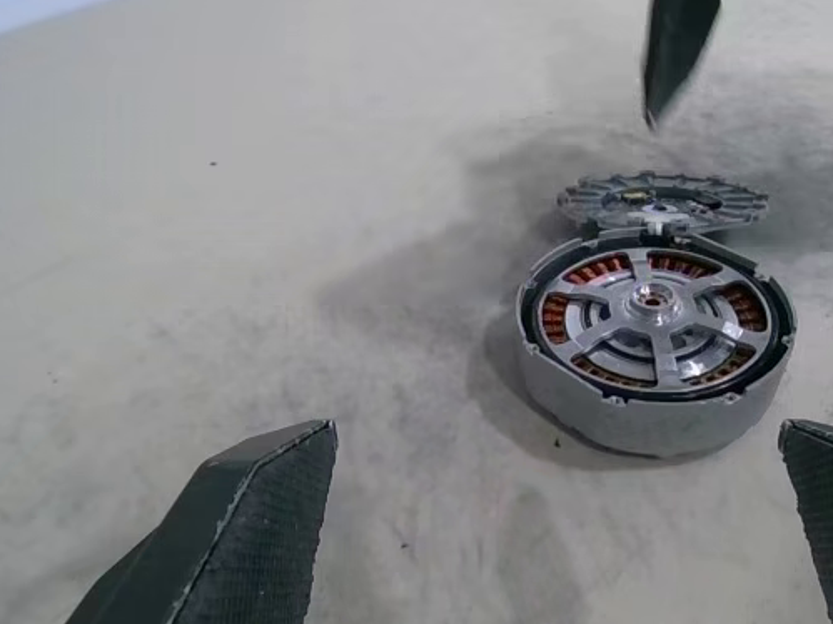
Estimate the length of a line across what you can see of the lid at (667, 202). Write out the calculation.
True size ≈ 9.1 cm
Edges: (558, 197), (766, 207)
Size in the image = √((766 − 558)² + (207 − 197)²) = 208 px
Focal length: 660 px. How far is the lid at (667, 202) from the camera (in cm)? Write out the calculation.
Depth = focal length × true size ÷ size in the image = 660 × 9.1 ÷ 208 = 28.9 cm
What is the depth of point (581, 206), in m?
0.28
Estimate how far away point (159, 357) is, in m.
0.25
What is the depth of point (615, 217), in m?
0.26
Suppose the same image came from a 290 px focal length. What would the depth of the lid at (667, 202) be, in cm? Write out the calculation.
Depth = focal length × true size ÷ size in the image = 290 × 9.1 ÷ 208 = 12.7 cm
